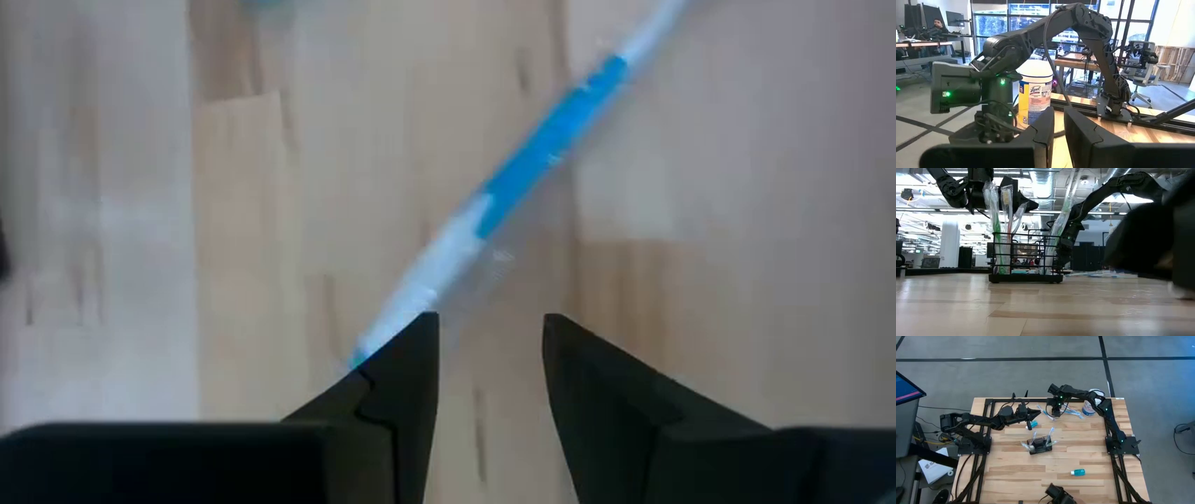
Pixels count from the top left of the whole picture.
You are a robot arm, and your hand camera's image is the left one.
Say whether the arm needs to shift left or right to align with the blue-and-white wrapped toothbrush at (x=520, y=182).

Right!

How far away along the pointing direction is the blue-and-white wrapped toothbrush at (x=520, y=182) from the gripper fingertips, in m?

The blue-and-white wrapped toothbrush at (x=520, y=182) is 0.03 m ahead.

